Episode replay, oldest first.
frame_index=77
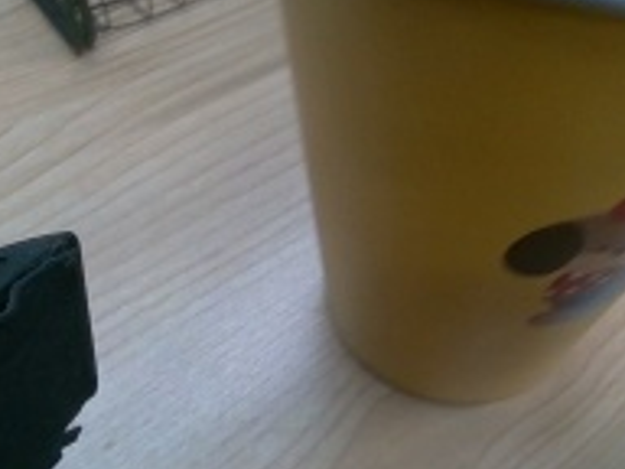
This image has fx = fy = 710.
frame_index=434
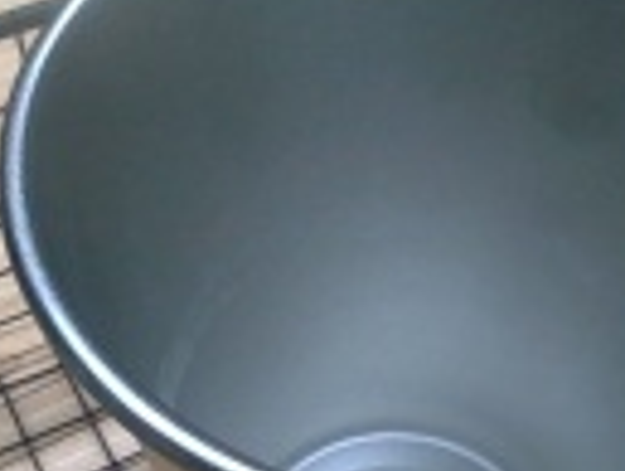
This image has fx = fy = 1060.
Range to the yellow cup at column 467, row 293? 0.170 m
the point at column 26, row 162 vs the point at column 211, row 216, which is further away the point at column 211, row 216
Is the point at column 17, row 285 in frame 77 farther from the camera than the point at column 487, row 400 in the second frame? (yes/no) no
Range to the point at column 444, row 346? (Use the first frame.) 0.127 m
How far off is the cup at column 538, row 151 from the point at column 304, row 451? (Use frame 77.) 0.095 m
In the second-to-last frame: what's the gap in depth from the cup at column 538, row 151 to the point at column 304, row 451 0.074 m
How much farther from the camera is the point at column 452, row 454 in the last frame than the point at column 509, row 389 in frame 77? 0.048 m
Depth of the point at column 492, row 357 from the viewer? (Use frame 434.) 0.178 m
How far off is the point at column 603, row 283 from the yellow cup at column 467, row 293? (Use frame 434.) 0.025 m
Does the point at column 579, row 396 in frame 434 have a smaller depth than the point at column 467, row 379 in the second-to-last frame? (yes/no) no
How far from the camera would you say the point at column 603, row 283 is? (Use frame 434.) 0.151 m
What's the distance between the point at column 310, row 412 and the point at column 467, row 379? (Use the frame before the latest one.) 0.035 m
